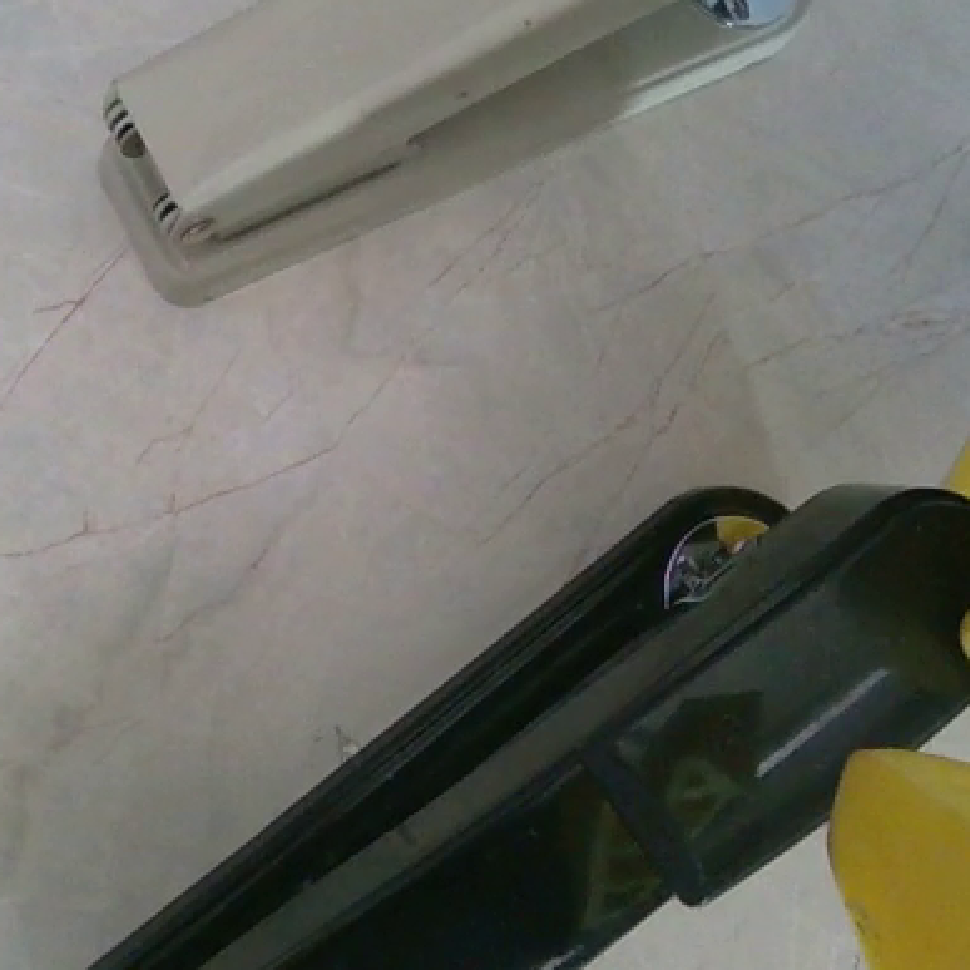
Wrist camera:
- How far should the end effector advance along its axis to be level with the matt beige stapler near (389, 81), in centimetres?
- It's 8.4 cm.
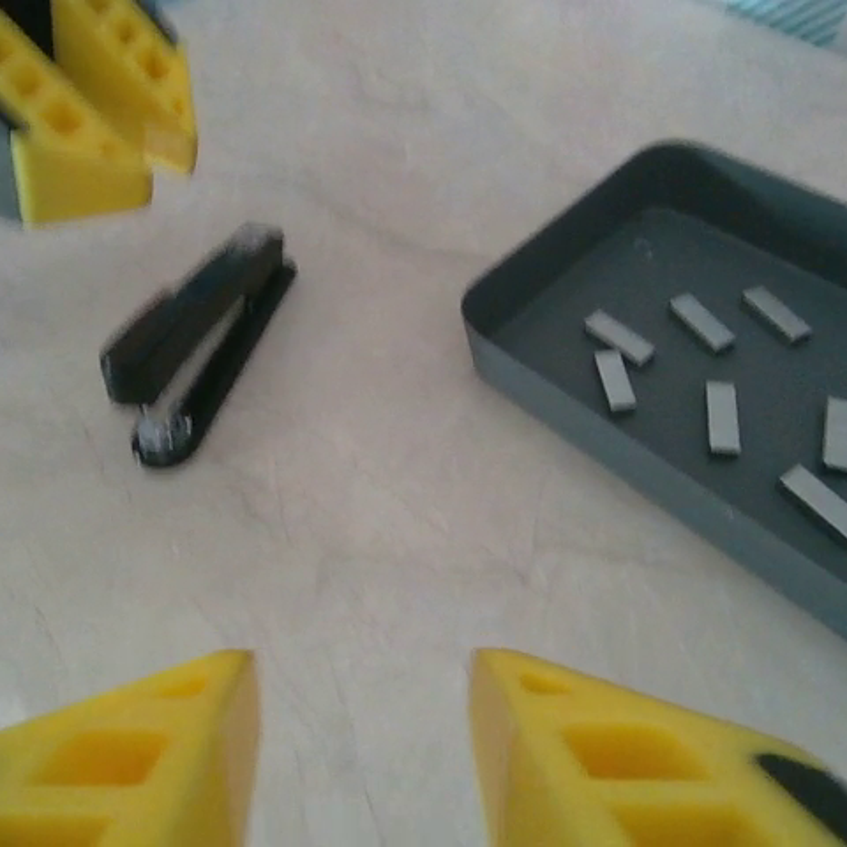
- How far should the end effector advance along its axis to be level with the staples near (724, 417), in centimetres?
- It's 21.9 cm.
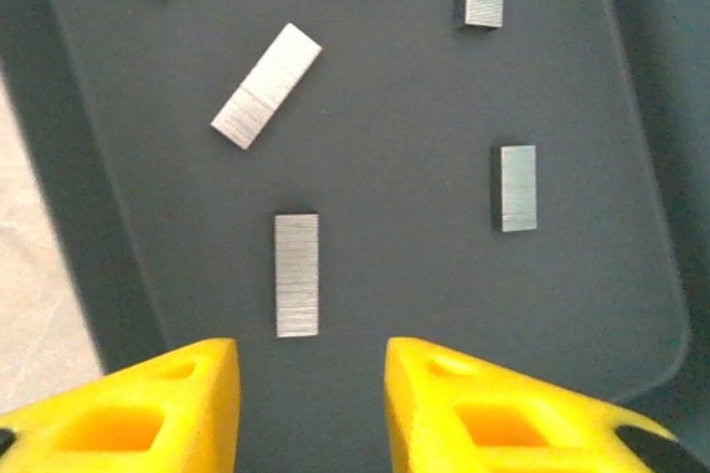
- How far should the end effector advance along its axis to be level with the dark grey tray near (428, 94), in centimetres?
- It's 9.8 cm.
